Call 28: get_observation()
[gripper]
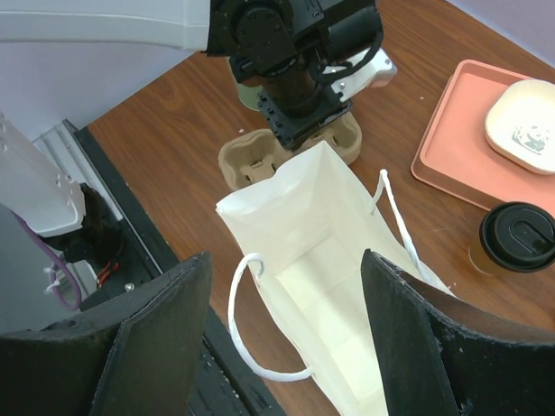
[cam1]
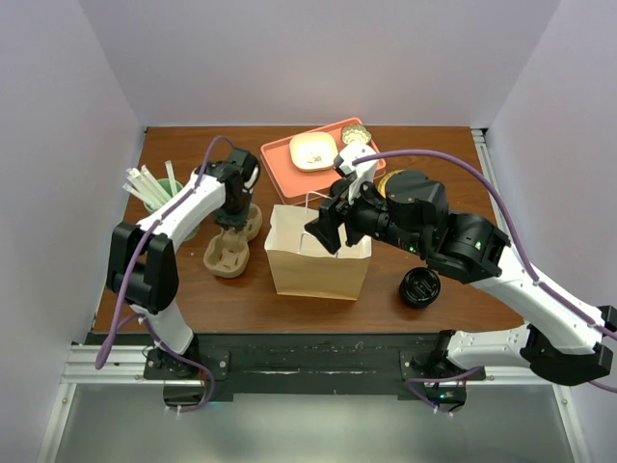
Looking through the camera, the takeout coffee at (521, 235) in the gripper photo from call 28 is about 0.406 meters away.
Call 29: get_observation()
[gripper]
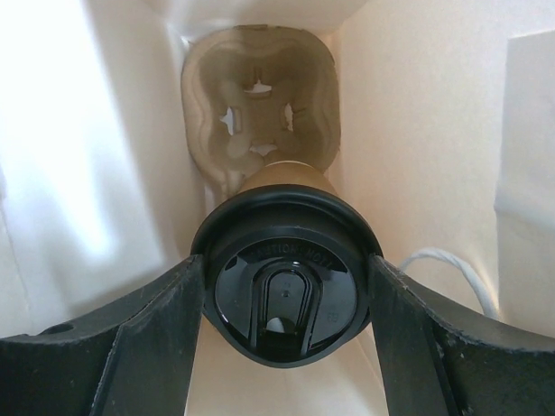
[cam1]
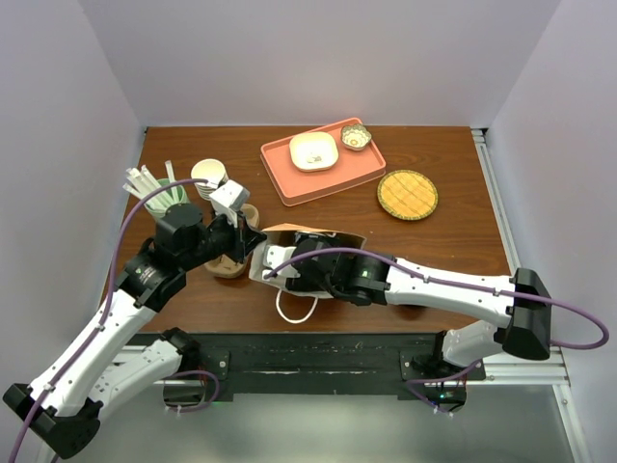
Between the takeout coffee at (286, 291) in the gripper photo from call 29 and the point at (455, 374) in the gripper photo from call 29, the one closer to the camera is the point at (455, 374) in the gripper photo from call 29.
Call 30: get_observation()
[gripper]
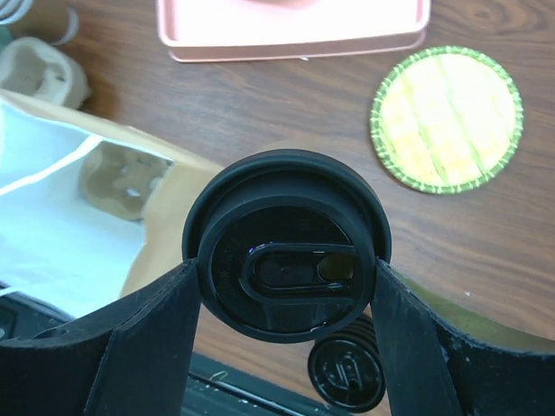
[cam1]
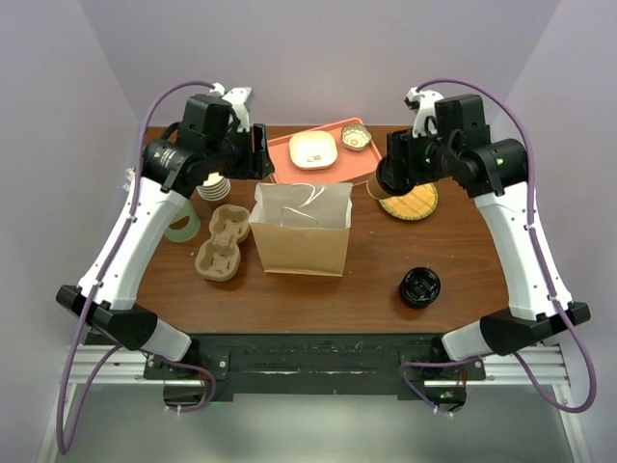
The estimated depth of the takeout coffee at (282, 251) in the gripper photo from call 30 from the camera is 0.144 meters.
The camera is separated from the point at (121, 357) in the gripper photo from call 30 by 0.079 meters.
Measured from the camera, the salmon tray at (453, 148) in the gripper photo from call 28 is 0.554 meters away.
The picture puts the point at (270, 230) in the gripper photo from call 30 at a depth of 0.141 meters.
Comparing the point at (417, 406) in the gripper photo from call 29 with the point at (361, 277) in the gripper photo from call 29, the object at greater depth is the point at (361, 277) in the gripper photo from call 29.
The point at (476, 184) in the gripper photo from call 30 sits 0.424 meters from the camera.
